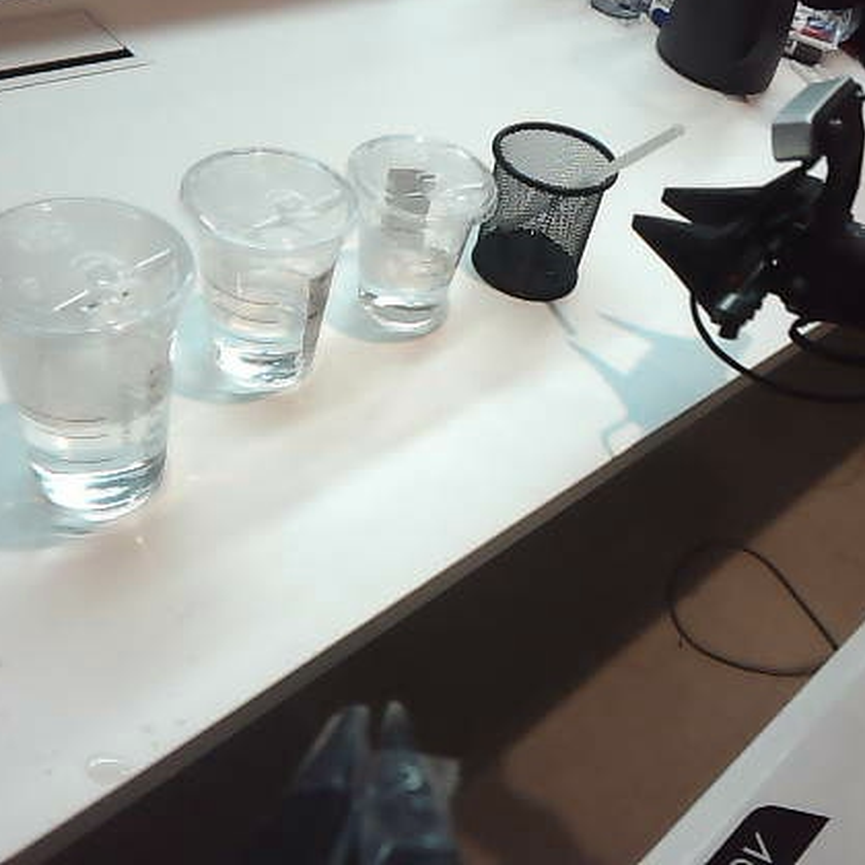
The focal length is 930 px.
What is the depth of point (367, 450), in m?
0.559
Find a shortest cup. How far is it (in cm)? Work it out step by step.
Pixel: (427, 190)
Edge pixels: (418, 136), (434, 329)
Size in the image = √((434 - 418)² + (329 - 136)²) = 194 px
Actual size ≈ 12.9 cm
Distance from the camera = focal length · actual size / size in the image = 930 · 12.9 / 194 = 61.8 cm
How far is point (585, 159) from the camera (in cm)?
67.8
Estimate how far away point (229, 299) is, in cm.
52.6
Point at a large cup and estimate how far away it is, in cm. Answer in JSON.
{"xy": [79, 283], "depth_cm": 40.5}
